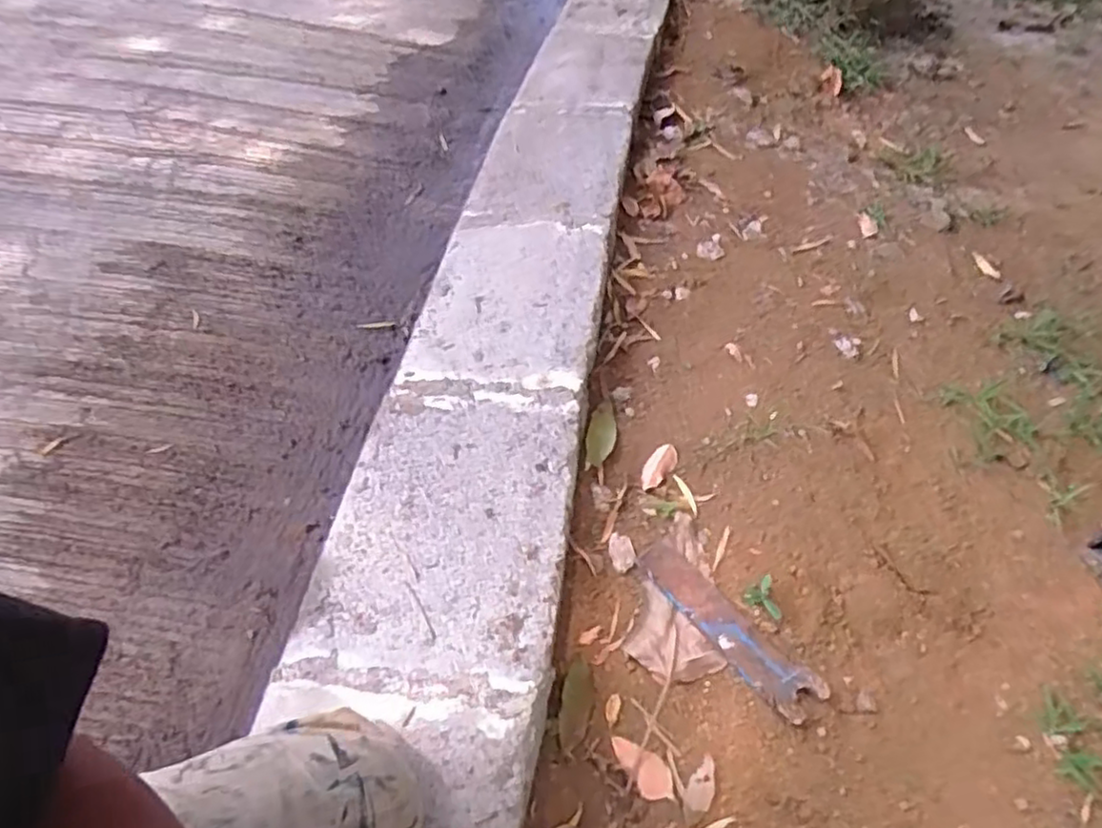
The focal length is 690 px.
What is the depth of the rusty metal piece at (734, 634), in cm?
80.0
